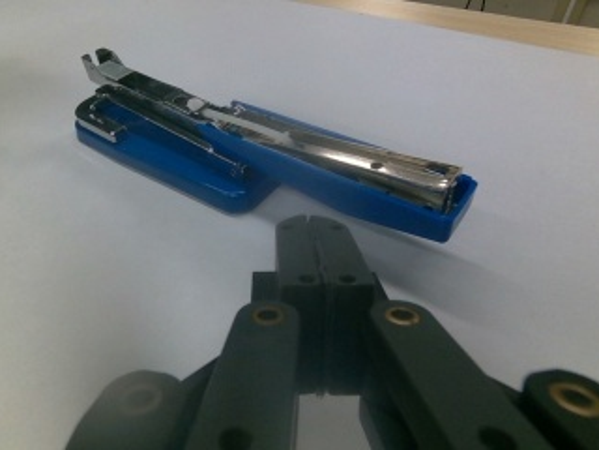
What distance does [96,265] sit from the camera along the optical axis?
166 mm

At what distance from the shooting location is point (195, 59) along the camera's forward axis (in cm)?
29.6

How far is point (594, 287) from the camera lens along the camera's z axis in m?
0.15

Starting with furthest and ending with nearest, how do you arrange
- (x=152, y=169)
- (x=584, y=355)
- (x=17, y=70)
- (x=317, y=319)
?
(x=17, y=70) → (x=152, y=169) → (x=584, y=355) → (x=317, y=319)

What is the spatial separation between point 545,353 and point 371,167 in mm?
81

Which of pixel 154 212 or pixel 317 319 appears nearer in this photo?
pixel 317 319

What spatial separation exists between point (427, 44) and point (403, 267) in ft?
0.66

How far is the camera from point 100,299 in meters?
0.15

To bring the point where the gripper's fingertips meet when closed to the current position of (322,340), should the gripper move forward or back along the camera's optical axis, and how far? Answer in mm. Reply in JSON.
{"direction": "back", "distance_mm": 41}

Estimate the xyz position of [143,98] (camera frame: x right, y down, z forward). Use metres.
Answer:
(-0.080, -0.064, 0.202)

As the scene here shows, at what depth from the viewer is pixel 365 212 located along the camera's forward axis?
0.15m

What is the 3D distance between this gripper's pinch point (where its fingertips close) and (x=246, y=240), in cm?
6.4

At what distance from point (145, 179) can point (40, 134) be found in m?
0.09

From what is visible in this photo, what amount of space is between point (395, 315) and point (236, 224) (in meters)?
0.12

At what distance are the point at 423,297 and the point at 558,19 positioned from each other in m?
1.36

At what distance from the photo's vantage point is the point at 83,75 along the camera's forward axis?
0.29 meters

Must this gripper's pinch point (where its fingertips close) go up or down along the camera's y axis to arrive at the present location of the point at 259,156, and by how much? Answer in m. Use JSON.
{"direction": "up", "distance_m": 0.034}

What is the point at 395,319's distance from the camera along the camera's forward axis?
0.06 metres

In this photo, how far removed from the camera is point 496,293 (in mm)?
150

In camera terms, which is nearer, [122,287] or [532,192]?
[122,287]

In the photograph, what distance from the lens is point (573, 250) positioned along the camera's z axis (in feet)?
0.53

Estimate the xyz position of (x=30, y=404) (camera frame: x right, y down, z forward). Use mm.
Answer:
(-88, 59, 127)

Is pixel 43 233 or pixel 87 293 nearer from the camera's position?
pixel 87 293

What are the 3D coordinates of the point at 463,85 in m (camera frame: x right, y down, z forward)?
(0.097, -0.083, 0.248)

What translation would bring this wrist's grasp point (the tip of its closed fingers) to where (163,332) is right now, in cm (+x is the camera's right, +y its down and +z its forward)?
(-5.0, 3.2, 3.0)

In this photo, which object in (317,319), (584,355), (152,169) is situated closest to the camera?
(317,319)

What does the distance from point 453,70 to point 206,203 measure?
18.1cm
